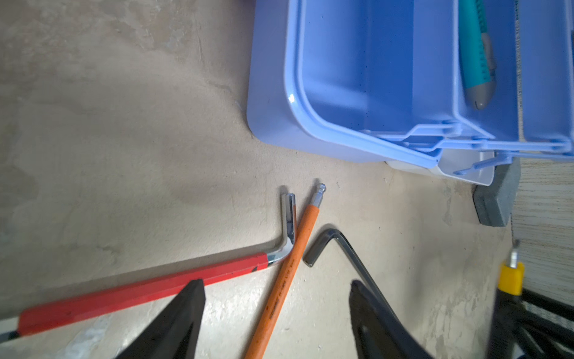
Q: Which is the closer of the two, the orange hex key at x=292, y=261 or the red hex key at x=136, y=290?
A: red hex key
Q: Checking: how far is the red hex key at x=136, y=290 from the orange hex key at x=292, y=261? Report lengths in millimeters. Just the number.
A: 104
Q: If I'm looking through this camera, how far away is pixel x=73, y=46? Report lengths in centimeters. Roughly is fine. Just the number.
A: 10
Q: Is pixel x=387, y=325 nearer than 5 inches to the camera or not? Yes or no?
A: yes
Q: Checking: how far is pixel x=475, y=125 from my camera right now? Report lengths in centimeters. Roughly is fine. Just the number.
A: 14
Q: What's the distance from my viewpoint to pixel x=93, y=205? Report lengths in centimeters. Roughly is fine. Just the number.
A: 11
